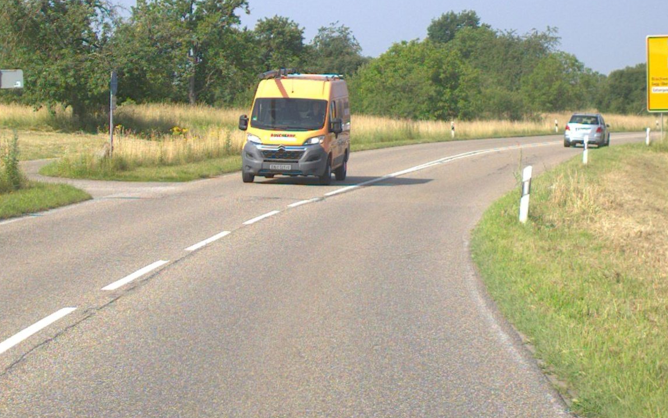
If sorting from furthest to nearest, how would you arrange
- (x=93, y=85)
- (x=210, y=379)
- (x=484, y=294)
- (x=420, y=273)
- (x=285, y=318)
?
1. (x=93, y=85)
2. (x=420, y=273)
3. (x=484, y=294)
4. (x=285, y=318)
5. (x=210, y=379)

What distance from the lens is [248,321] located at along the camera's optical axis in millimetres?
15825

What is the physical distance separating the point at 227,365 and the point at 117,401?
5.78 feet

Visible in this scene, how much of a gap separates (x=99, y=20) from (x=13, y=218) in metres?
49.5

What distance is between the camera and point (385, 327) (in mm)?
15471

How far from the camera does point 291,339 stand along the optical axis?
14.6m

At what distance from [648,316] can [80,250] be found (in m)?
10.1

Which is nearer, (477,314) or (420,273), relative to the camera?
(477,314)

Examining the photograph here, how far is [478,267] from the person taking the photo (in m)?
22.1

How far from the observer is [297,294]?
18.4 m

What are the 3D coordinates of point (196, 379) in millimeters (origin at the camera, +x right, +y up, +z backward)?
(-833, -1032, -12144)

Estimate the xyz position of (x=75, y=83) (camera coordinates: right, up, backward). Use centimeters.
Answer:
(-984, 475, -7573)

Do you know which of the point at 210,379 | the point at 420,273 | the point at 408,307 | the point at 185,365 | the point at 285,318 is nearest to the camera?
the point at 210,379

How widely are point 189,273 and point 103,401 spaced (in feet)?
30.0

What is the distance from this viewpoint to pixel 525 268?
20.4 metres

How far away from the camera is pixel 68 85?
75676mm

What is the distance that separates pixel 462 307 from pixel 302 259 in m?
5.93

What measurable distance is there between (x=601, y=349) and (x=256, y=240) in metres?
13.7

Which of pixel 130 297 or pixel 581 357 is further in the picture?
pixel 130 297

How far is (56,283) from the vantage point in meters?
19.3

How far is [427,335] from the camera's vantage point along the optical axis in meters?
15.1

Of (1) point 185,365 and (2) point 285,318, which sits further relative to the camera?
(2) point 285,318

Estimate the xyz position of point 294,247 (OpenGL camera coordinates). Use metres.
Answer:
(-0.50, -0.48, -25.43)
